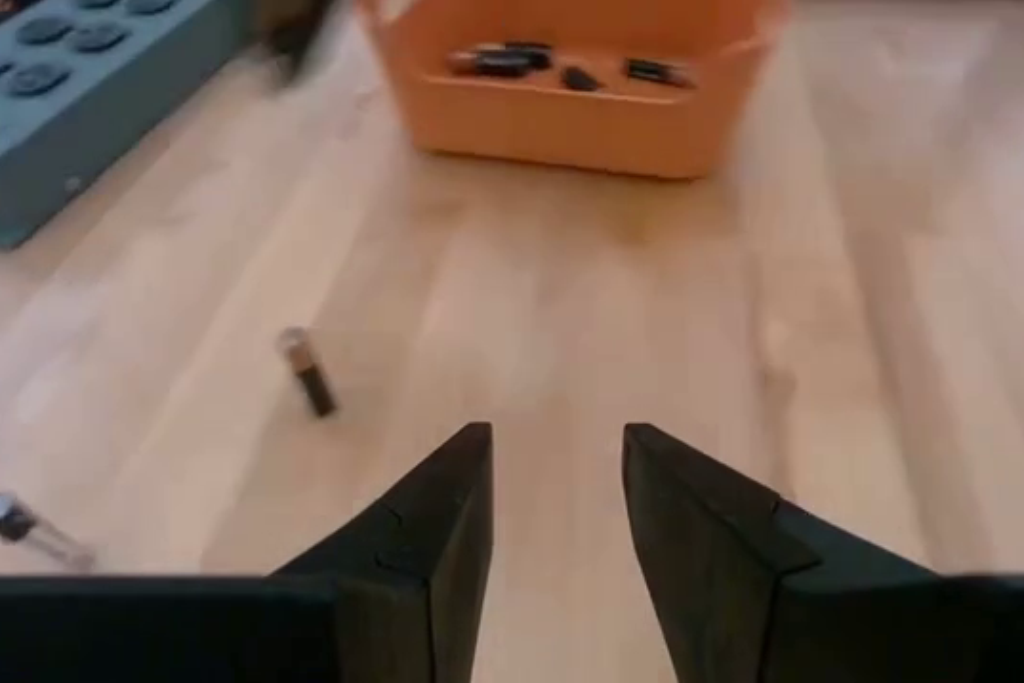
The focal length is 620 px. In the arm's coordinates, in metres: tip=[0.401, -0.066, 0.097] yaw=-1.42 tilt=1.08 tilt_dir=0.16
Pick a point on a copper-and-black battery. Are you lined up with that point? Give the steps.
Copper-and-black battery: at (296, 355)
Going straight down, the gripper lands at: (553, 640)
Gap right in the picture ≈ -0.090 m
Gap up in the picture ≈ 0.088 m
Picture right, in the arm's axes = (cos(yaw), sin(yaw)) = (cos(-1.42), sin(-1.42)) = (0.150, -0.989)
Picture up, in the arm's axes = (-sin(yaw), cos(yaw)) = (0.989, 0.150)
Move = gap right × picture right + gap up × picture up = -0.090 × (0.150, -0.989) + 0.088 × (0.989, 0.150) = (0.074, 0.102) m
New position = tip + move = (0.401, -0.066) + (0.074, 0.102) = (0.475, 0.036) m
Length of the move = √(0.074² + 0.102²) = 0.126 m
Lined up (within 0.02 m)? 0.126 ≥ 0.02, so no
